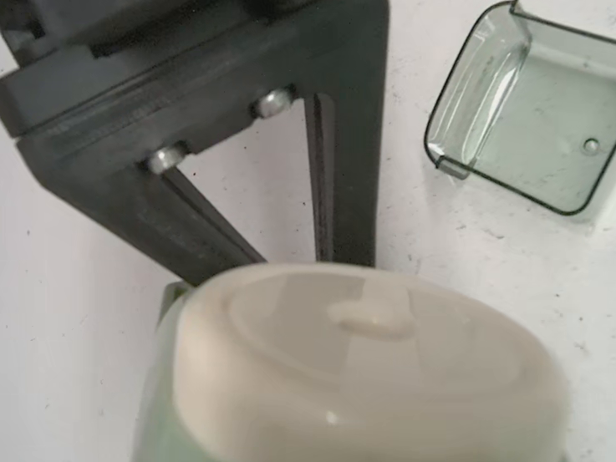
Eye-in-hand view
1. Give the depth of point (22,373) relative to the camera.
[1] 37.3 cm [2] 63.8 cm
1
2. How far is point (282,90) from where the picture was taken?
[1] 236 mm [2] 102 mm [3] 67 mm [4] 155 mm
2
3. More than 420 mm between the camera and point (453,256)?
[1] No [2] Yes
1
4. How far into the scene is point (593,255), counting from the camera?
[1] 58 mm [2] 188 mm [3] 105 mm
2
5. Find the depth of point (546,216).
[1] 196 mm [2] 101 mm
1
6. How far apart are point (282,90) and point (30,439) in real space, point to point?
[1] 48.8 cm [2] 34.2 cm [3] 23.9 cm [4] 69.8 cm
2
